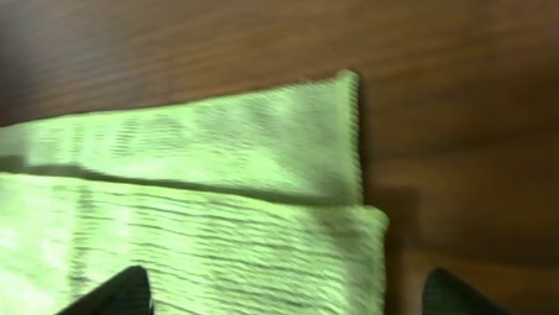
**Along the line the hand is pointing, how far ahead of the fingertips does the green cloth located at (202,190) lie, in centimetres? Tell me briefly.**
7.0cm more.

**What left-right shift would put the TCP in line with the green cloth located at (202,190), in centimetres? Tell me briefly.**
Something like 3.3cm left.

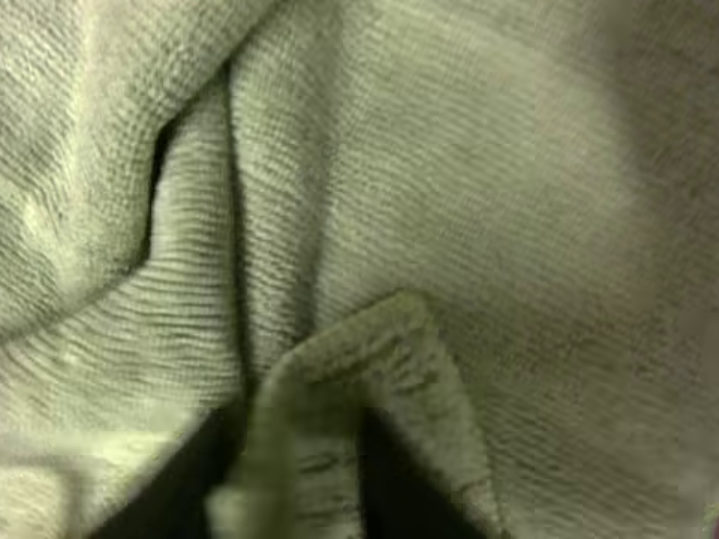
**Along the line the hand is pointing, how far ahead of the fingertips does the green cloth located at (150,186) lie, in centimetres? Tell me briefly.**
3.4cm more.

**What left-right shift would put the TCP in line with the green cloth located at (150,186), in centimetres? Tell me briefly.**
Something like 3.1cm left.

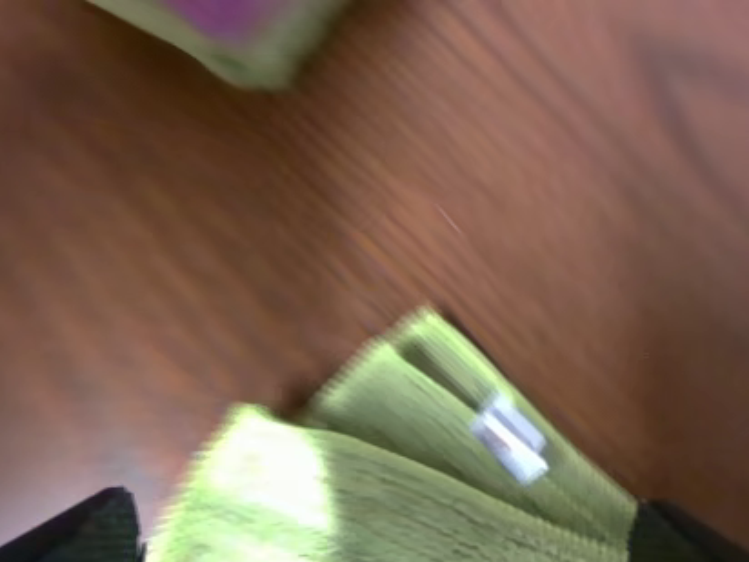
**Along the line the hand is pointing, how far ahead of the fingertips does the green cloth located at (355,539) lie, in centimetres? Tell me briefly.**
4.7cm more.

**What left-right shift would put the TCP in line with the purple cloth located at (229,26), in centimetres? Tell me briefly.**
Something like 4.4cm left.

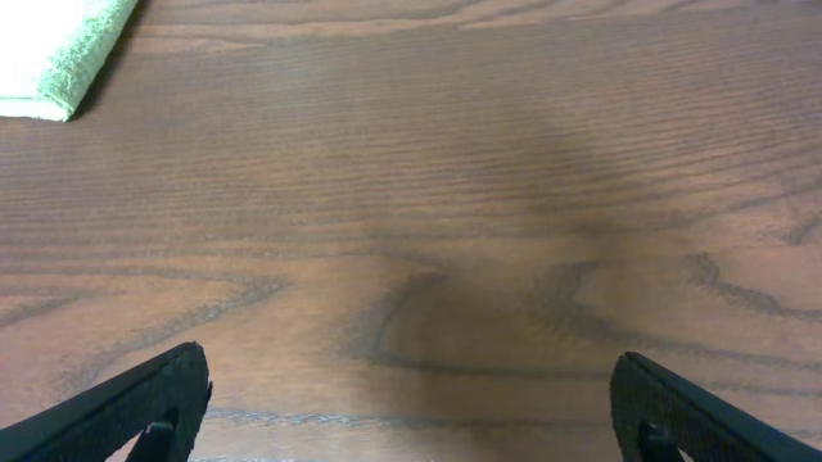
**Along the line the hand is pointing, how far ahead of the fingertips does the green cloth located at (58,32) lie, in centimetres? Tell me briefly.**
23.3cm more.

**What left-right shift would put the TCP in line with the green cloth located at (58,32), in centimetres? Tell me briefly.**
Something like 23.5cm left.

